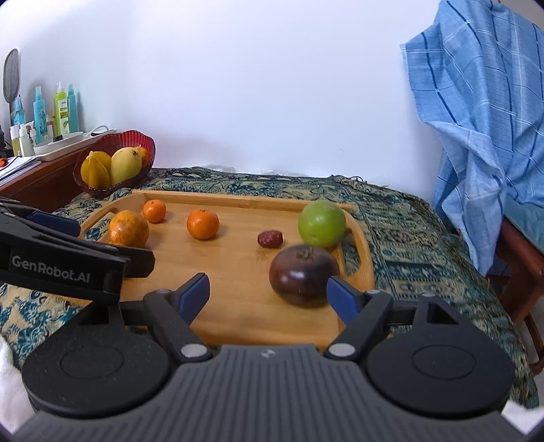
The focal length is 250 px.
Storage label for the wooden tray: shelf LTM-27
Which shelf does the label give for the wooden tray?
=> The wooden tray should go on shelf LTM-27.
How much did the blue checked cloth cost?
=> Can't tell from the photo.
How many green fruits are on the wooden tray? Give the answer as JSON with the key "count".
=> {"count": 1}
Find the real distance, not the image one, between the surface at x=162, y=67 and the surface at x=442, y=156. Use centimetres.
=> 81.9
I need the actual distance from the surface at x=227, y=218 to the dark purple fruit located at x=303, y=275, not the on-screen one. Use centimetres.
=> 19.0
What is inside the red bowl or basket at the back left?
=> Yellow fruit.
